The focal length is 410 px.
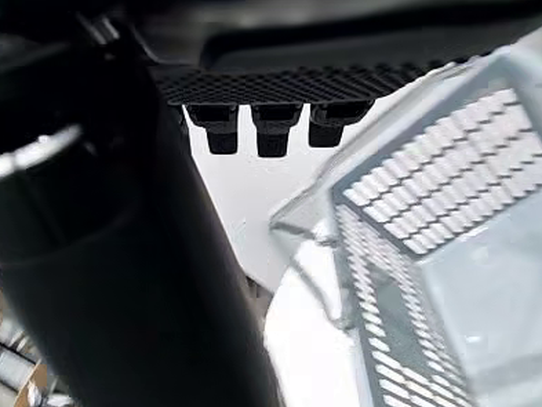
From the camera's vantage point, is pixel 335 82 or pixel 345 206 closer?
pixel 335 82

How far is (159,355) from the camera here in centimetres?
6.1

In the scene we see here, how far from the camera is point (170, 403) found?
0.207ft

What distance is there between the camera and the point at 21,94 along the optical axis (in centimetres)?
5.2

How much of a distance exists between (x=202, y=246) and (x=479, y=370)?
0.491m

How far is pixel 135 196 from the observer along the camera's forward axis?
0.178 ft

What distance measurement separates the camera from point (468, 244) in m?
0.555

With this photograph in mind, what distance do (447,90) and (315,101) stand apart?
42.9cm

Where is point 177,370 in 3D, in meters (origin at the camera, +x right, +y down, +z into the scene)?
(-0.015, 0.026, 0.062)

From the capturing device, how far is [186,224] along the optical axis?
0.198 ft

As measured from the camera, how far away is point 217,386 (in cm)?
6.6

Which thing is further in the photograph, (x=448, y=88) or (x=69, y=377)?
(x=448, y=88)

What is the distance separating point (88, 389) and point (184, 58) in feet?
0.167

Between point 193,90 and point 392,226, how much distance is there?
1.712 feet

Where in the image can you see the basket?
(466, 319)

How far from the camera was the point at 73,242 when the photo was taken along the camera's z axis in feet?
0.170

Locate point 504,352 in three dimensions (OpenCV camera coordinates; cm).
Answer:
(24.8, 16.0, 45.2)

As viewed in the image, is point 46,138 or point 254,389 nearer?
point 46,138
